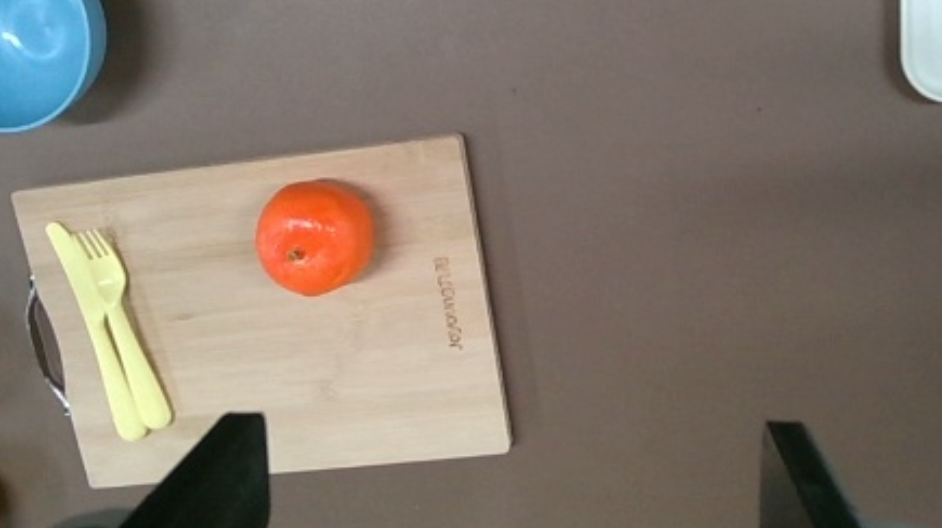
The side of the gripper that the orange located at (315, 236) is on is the left.
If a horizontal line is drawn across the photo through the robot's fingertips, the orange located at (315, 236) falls above it.
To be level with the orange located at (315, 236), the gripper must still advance 368 millimeters.
